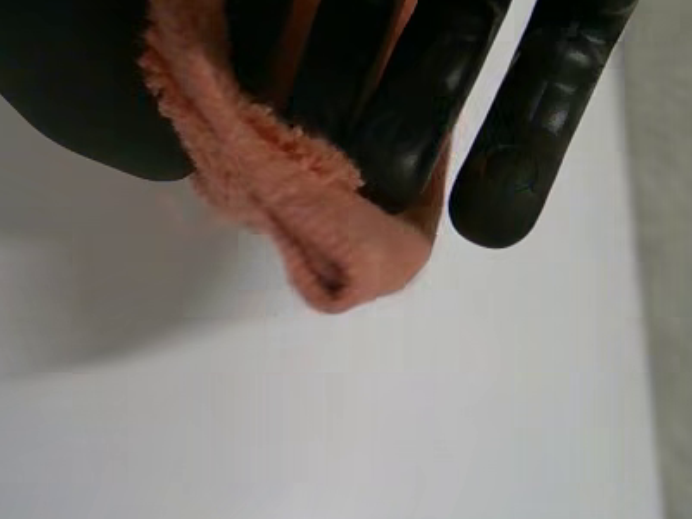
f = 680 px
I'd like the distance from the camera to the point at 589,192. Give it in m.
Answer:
0.523 m
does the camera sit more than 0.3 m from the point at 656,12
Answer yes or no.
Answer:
yes
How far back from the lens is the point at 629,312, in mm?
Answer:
594 mm
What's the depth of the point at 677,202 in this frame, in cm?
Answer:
62.4 cm
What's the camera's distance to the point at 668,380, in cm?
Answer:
63.1 cm
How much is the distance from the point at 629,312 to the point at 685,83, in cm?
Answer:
21.2 cm
